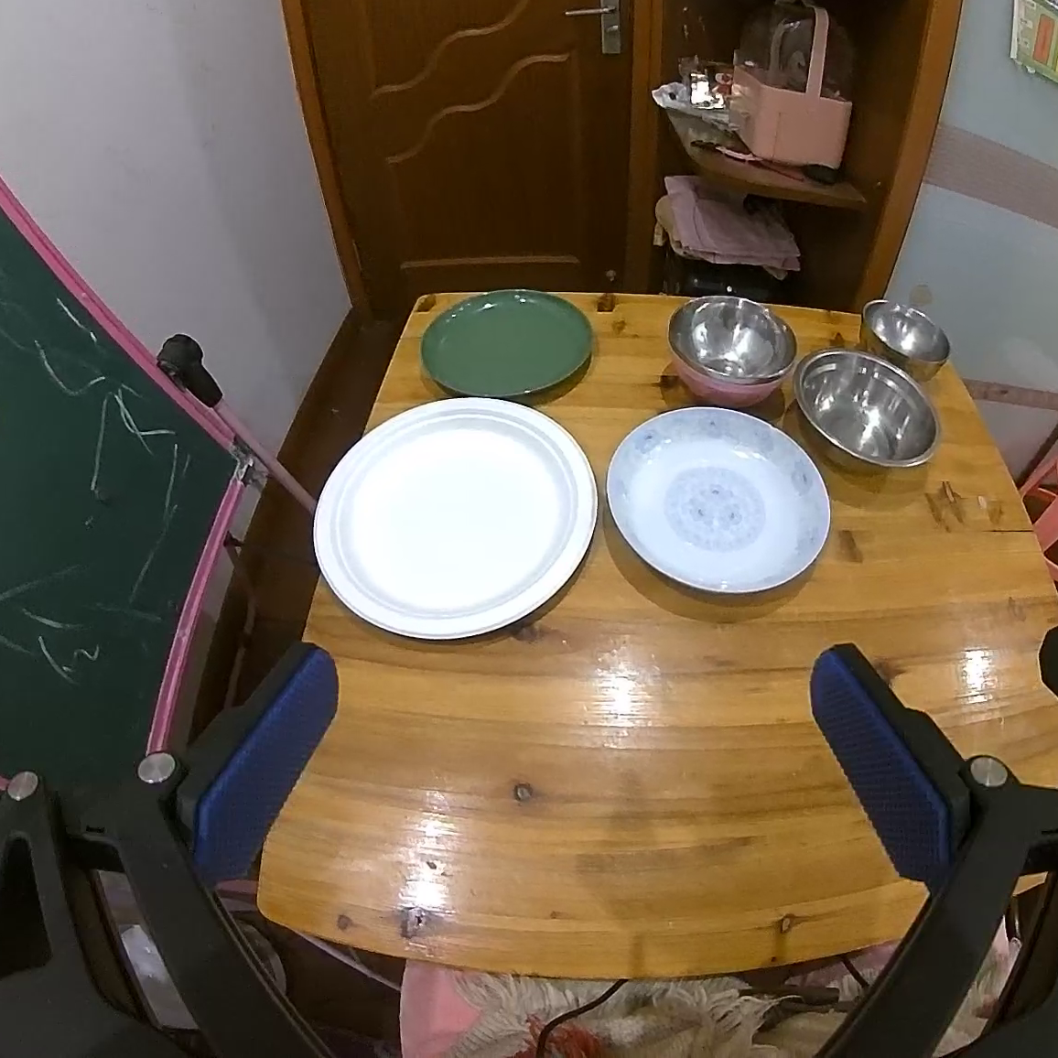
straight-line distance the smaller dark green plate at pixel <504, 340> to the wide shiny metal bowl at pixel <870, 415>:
0.384 metres.
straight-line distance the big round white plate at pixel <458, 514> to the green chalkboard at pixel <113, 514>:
0.396 metres.
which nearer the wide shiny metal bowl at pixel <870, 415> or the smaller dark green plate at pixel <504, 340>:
The wide shiny metal bowl.
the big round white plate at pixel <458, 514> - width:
0.229 metres.
